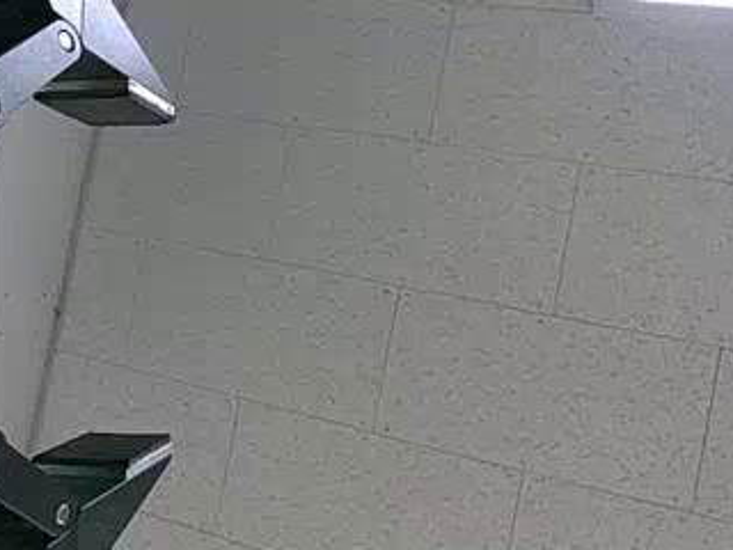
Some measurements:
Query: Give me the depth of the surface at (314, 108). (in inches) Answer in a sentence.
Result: That's 42.0 in.
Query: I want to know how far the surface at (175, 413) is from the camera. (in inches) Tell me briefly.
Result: Looks like 43.2 in.
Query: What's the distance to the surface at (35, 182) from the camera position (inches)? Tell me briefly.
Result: 43.1 in.
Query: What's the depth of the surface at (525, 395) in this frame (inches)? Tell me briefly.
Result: Estimated at 35.9 in.
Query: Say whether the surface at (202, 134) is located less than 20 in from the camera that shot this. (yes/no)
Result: no
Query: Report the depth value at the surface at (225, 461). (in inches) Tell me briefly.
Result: 41.7 in from the camera.
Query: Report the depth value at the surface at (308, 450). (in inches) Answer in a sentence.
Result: The surface at (308, 450) sits about 39.9 in away.
